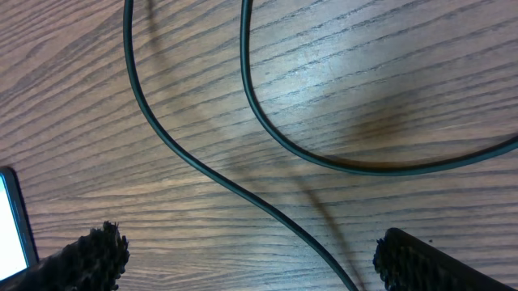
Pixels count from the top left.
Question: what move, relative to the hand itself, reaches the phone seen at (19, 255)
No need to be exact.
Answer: 8 inches to the left, then 5 inches down, then 4 inches forward.

